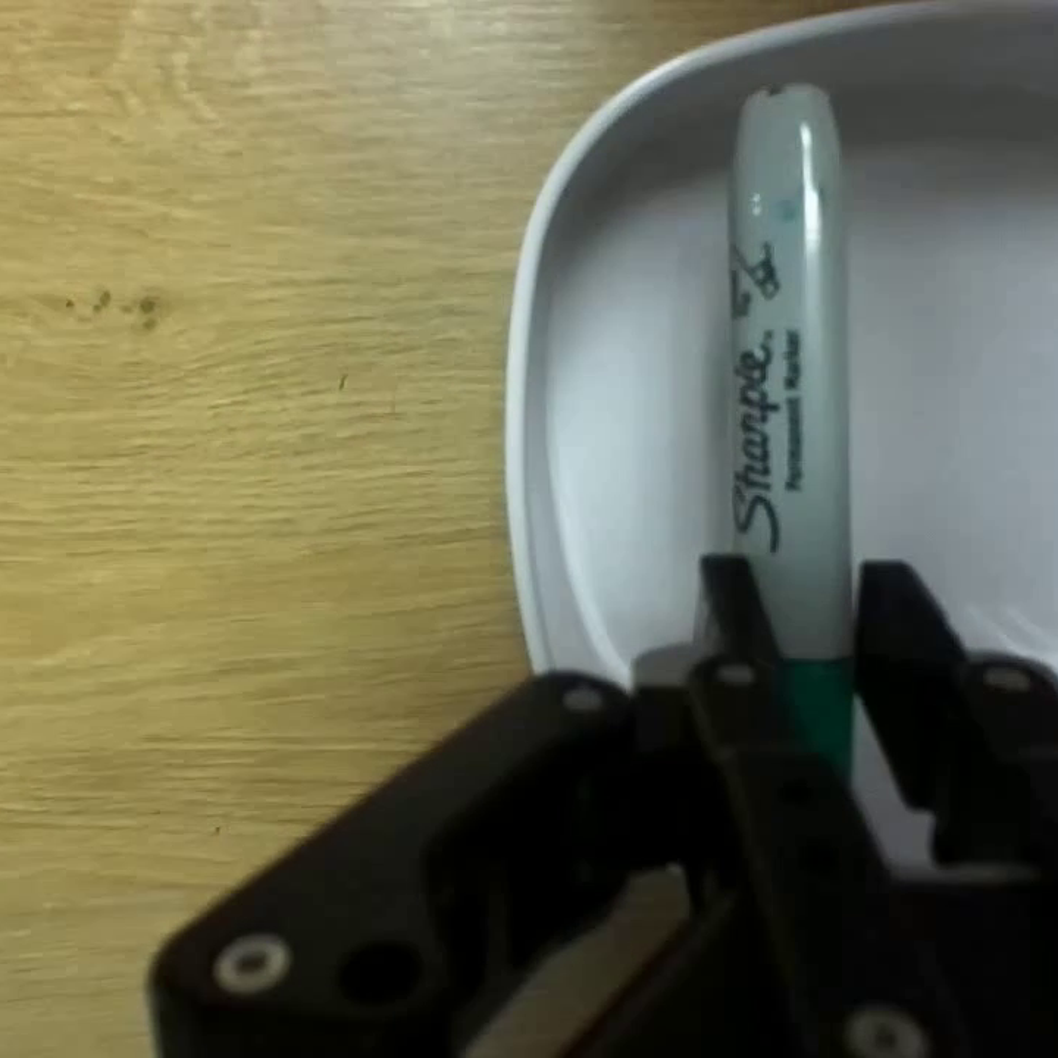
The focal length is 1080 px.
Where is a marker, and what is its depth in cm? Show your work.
Pixel: (789, 174)
Opposite edges: (733, 432), (847, 428)
Size in the image = √((847 − 733)² + (432 − 428)²) = 114 px
Real size ≈ 1.7 cm
Depth = focal length × real size ÷ size in the image = 1080 × 1.7 ÷ 114 = 16.1 cm
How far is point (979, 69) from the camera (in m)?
0.221
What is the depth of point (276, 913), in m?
0.091
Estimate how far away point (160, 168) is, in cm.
24.3
